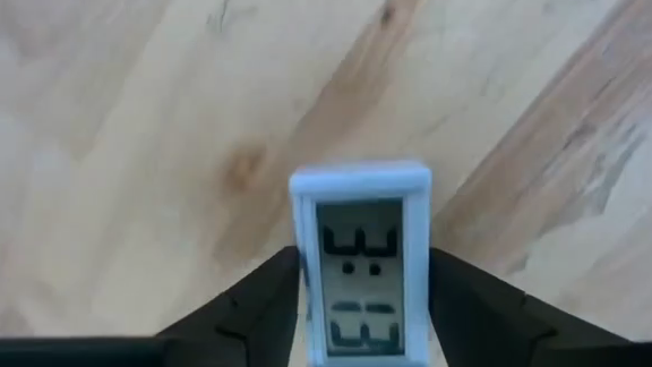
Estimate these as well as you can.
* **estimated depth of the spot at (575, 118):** 0.093 m
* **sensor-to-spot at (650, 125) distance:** 0.092 m
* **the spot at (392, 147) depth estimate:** 0.098 m
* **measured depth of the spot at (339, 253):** 0.099 m
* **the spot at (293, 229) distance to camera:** 0.105 m
